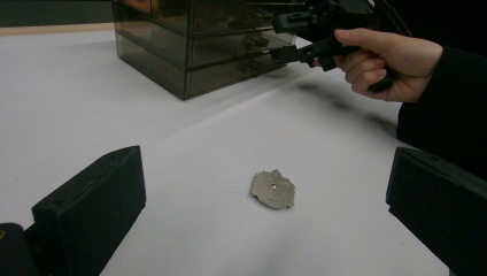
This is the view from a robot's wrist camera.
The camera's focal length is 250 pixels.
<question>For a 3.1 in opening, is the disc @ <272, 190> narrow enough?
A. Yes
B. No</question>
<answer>A</answer>
